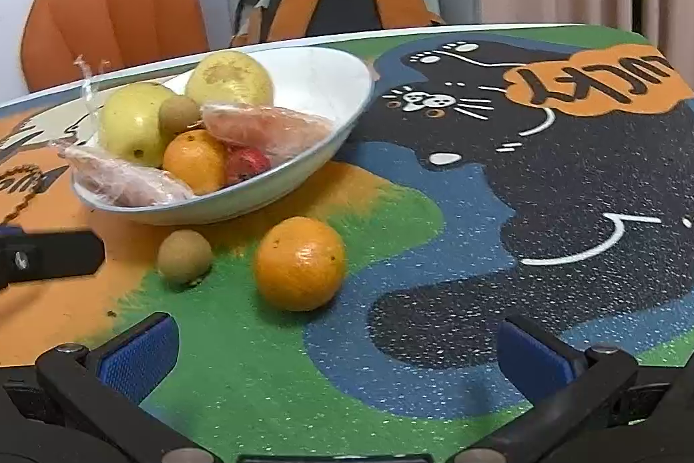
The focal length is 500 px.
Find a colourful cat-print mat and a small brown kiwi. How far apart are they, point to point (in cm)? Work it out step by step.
Colourful cat-print mat: at (554, 225), depth ≈ 22.2 cm
Small brown kiwi: at (184, 256), depth ≈ 23.3 cm
Difference across the image ≈ 17.9 cm
Depth difference = 23.3 − 22.2 = 1.1 cm
Distance = √(difference across the image² + depth difference²) = √(17.9² + 1.1²) = 17.9 cm
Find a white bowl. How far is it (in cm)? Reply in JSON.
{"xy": [340, 78], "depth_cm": 33.3}
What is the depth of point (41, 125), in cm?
52.7
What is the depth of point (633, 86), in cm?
31.1
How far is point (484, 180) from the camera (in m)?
0.263
